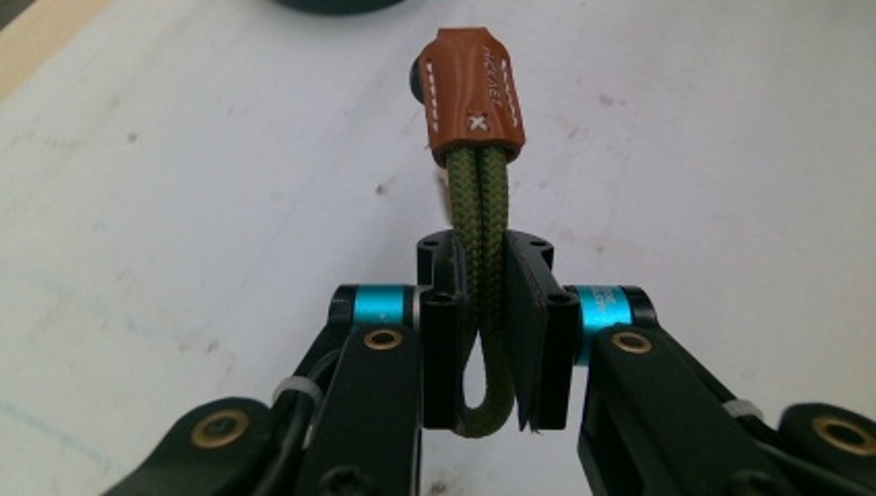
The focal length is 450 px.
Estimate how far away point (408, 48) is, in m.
0.290
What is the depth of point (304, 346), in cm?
21.5
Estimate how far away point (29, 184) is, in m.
0.254
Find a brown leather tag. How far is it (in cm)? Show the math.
Location: (463, 63)
Edges: (423, 103), (513, 89)
Size in pixels = sqrt((513 - 423)^2 + (103 - 89)^2) = 91 px
Physical size: about 2.0 cm
Distance from the camera = focal length * physical size / size in pixels = 450 * 2.0 / 91 = 9.9 cm
